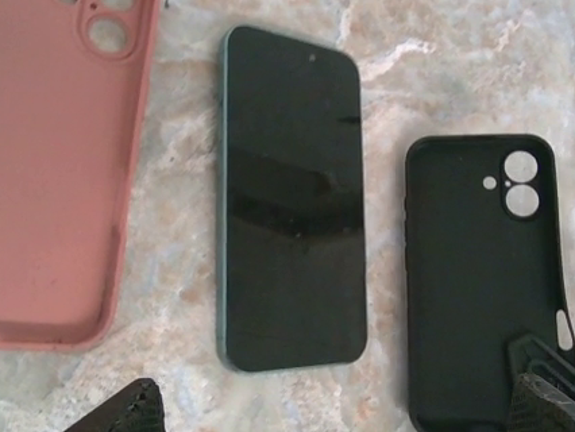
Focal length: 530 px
Could you estimate how far the surface at (554, 420) is from the camera?
[A] 0.238 metres [B] 0.132 metres [C] 0.073 metres
Answer: C
Where along the depth axis is the surface at (554, 431), counting from the camera?
[A] 0.029 metres [B] 0.073 metres [C] 0.018 metres [D] 0.046 metres
Answer: B
What depth would a depth sensor at the camera report for the surface at (394, 193)?
[A] 0.170 metres [B] 0.105 metres [C] 0.439 metres [D] 0.273 metres
Answer: D
How far off is the surface at (456, 393) from whoever took this picture?
[A] 0.150 metres [B] 0.250 metres [C] 0.090 metres
Answer: B
Is it more than 0.33 metres from the camera to the surface at (42, 404)?
[A] No [B] Yes
Answer: A
Is it the case that the surface at (227, 265) lies farther from the camera than the surface at (30, 307)?
[A] Yes [B] No
Answer: A
